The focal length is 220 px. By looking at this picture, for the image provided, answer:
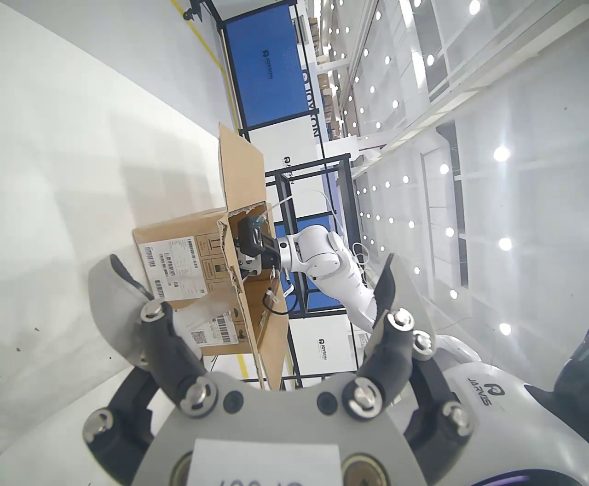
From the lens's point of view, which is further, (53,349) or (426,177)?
(426,177)

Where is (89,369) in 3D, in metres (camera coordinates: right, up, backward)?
(-0.225, -0.144, -0.242)

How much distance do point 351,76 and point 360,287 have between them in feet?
19.935

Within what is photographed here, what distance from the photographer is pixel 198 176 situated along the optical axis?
573 mm

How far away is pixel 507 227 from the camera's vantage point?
321.9 centimetres

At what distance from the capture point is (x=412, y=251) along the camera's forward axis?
17.543ft

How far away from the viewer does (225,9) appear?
9.018ft

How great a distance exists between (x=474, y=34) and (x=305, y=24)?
2469 mm

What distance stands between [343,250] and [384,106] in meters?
5.674

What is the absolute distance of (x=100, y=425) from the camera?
0.064 m

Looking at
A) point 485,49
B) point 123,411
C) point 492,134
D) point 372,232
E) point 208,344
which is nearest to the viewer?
point 123,411

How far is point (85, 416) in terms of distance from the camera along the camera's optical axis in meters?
0.224

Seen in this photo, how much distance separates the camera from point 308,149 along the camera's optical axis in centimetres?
309.9

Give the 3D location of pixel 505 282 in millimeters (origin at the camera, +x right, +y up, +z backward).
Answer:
(3682, -589, -3406)

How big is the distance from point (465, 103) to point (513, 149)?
1263 mm

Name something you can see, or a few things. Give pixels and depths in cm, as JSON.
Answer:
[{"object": "box", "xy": [179, 258], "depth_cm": 33.9}]

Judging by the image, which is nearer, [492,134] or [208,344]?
[208,344]

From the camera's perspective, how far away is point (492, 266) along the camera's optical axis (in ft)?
11.736
